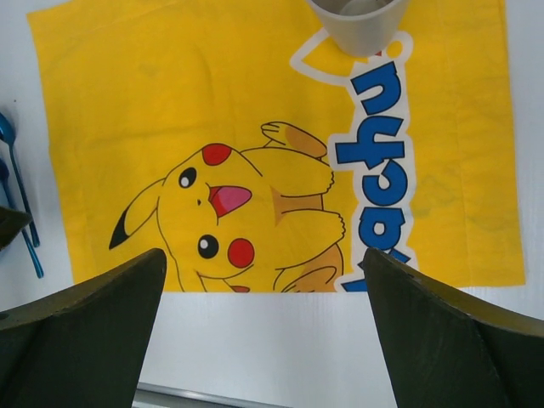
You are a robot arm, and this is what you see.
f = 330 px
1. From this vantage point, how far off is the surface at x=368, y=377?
36.9 cm
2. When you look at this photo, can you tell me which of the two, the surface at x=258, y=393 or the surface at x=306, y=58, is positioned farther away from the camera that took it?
The surface at x=258, y=393
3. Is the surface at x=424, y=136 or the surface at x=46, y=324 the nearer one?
The surface at x=46, y=324
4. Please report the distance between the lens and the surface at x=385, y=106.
32.9 cm
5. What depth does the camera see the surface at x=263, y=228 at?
38.1 cm
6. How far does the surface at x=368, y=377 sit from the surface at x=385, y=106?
29.3 cm
